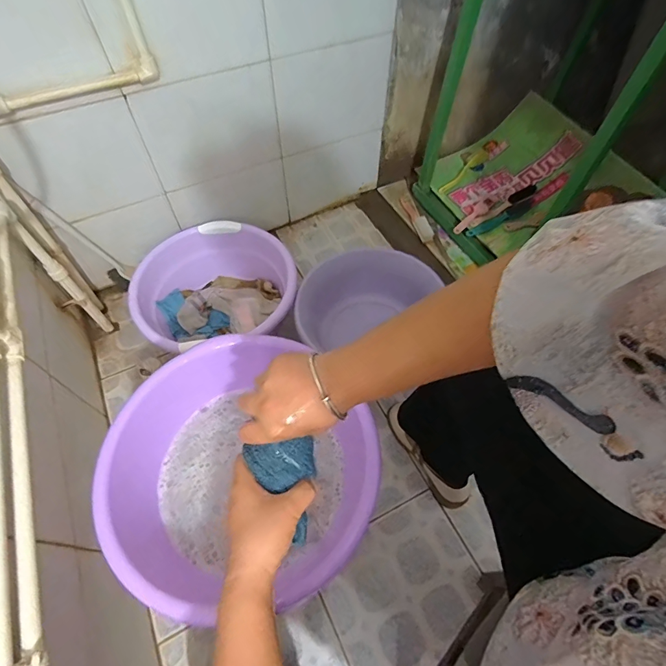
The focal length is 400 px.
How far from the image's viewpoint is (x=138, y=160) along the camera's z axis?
0.934 meters

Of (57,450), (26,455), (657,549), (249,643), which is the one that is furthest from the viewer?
(57,450)

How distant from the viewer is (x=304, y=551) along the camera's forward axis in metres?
0.554

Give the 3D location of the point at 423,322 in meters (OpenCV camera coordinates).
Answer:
(0.070, -0.008, 0.310)

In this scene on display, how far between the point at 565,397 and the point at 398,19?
1.037 meters

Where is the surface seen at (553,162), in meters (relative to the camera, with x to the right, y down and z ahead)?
(0.651, -0.502, 1.187)

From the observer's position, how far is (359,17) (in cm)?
94.7

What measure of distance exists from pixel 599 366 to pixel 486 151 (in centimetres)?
120.2

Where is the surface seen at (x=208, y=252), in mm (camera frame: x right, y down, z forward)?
(-335, -216, 1087)

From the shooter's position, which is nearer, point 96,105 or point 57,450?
point 57,450

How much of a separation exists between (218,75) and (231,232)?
13.60 inches

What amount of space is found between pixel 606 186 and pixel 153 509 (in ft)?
4.234

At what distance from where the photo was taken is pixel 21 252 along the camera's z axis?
83.3cm

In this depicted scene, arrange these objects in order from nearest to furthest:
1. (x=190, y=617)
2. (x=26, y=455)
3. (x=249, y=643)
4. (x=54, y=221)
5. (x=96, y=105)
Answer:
1. (x=249, y=643)
2. (x=190, y=617)
3. (x=26, y=455)
4. (x=96, y=105)
5. (x=54, y=221)

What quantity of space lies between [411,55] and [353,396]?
1046 mm

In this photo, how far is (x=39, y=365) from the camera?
2.416 ft

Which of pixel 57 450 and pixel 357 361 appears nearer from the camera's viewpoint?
pixel 357 361

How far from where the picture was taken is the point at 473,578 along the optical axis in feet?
2.525

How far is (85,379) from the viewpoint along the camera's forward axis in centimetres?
92.3

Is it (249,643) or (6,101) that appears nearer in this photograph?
(249,643)

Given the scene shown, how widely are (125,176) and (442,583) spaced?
111.0 cm

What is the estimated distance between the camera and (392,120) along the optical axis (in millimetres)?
1170

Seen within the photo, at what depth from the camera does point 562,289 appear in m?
0.248
